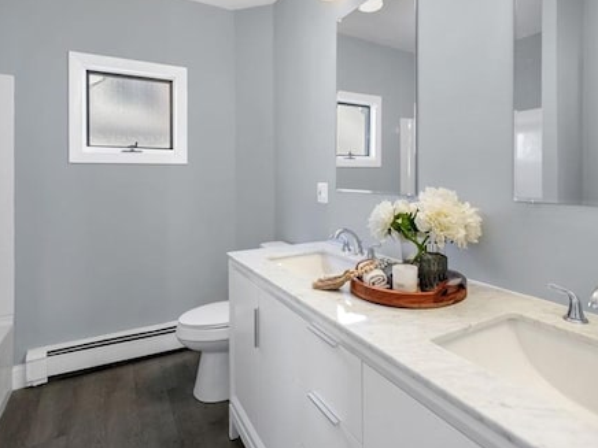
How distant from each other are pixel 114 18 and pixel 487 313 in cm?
276

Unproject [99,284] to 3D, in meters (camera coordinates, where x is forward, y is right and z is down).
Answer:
(2.60, -1.26, 0.37)

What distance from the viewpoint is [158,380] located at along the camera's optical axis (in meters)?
2.44

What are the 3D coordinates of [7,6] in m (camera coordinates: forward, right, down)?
(2.25, -1.65, -1.26)

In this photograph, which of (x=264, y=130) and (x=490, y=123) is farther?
(x=264, y=130)

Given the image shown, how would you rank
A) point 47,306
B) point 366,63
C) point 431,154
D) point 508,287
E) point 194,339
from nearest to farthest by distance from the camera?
1. point 508,287
2. point 431,154
3. point 366,63
4. point 194,339
5. point 47,306

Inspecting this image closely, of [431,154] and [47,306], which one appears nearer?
[431,154]

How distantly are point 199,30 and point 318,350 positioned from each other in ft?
8.29

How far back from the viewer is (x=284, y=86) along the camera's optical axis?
8.21ft

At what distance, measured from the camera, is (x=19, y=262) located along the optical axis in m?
2.39

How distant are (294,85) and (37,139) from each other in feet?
5.10

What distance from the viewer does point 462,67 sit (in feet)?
3.91

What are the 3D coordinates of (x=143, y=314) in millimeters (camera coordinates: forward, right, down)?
(2742, -1041, 603)

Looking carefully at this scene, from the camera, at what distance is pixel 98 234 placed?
257cm

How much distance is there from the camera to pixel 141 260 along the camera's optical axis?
2.71 metres

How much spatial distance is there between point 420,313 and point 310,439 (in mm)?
496

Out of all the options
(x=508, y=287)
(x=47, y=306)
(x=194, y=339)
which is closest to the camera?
(x=508, y=287)

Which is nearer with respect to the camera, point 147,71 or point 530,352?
point 530,352

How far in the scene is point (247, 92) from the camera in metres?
2.79

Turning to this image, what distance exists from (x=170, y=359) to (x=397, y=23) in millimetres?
2478

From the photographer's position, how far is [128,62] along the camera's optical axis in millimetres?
2523

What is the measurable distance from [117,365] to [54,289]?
2.04ft

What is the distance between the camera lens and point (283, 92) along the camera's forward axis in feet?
8.29
